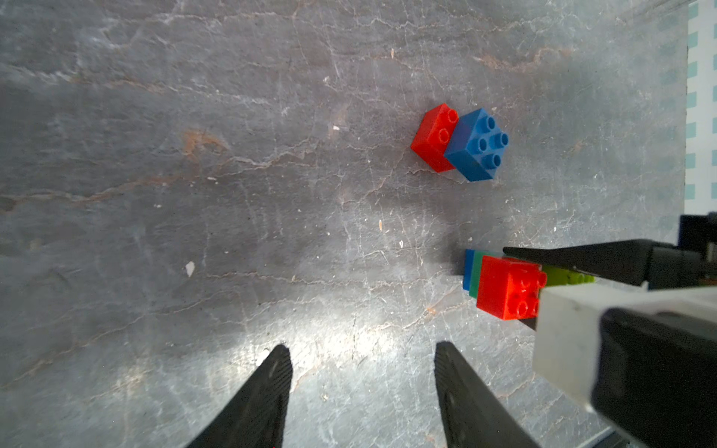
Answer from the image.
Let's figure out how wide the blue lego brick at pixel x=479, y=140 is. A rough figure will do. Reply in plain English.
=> Looks like 35 millimeters.
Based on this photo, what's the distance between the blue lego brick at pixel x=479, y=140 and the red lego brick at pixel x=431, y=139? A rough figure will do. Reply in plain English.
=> Straight line: 29 millimeters.
